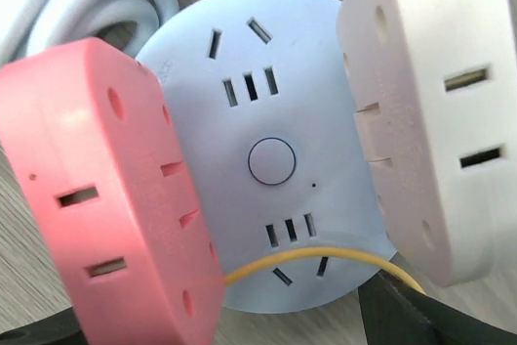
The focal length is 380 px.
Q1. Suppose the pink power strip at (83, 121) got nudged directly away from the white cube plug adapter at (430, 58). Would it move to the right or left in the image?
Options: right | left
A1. left

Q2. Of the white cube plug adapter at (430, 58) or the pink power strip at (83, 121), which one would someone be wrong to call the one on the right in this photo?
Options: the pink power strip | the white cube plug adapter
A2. the pink power strip

